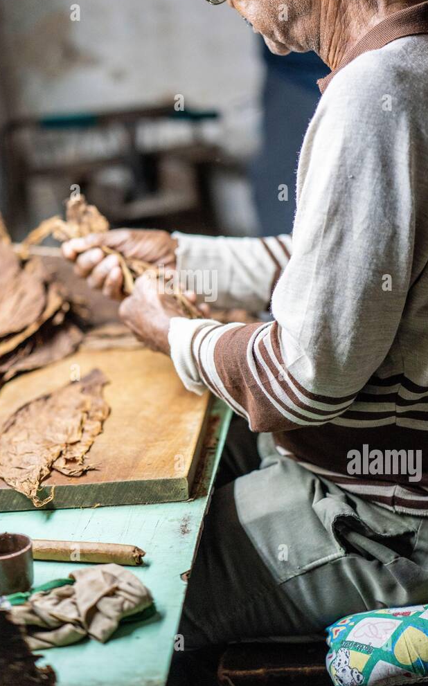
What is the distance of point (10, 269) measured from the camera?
7.91 ft

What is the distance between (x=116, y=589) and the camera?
140 centimetres

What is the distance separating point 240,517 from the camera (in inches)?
70.7

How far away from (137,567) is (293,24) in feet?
3.30

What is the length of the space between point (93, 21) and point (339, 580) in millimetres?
4332

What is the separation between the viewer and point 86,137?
5.44 meters

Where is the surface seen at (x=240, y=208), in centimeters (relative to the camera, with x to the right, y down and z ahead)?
(17, -88, 567)

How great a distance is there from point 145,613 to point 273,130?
2.52 metres

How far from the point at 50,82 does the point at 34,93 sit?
4.9 inches

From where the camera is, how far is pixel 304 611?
5.59ft

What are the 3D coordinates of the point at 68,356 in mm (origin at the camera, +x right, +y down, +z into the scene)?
(-383, 36, 2278)

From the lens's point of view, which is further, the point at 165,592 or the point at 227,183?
the point at 227,183

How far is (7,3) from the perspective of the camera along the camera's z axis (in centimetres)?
498

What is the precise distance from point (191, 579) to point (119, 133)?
163 inches

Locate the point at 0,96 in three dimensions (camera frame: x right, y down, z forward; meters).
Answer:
(-1.25, -1.45, 5.03)

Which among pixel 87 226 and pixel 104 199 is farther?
pixel 104 199

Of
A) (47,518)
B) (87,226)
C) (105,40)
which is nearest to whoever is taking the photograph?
(47,518)

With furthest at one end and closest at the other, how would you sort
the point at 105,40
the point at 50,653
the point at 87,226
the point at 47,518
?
1. the point at 105,40
2. the point at 87,226
3. the point at 47,518
4. the point at 50,653

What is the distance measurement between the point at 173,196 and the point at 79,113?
784 millimetres

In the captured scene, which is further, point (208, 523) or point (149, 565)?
point (208, 523)

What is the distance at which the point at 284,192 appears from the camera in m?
3.00

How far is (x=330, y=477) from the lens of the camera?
1791mm

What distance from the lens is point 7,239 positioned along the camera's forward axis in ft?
8.13
